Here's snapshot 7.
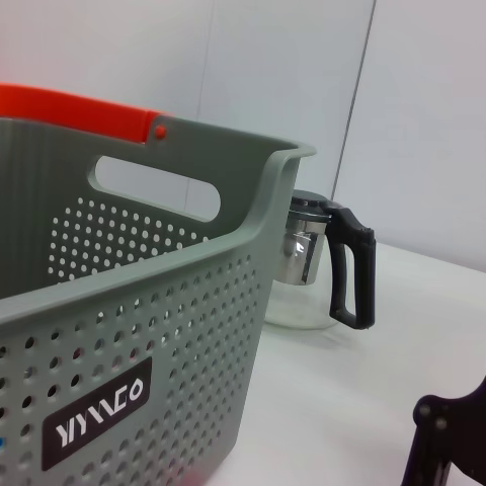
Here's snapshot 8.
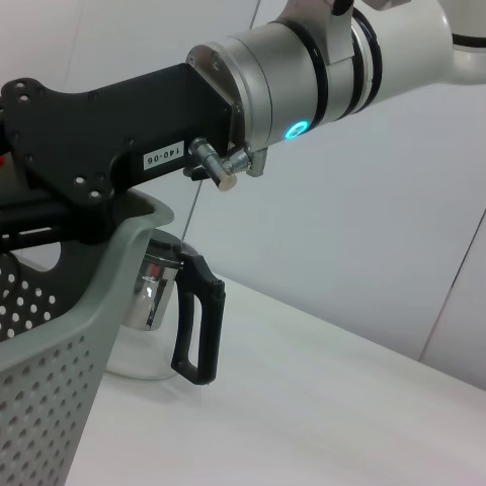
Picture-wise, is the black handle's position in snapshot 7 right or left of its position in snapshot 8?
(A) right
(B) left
(A) right
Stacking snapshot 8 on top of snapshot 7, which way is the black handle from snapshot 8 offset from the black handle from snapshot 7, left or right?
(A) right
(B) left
(B) left
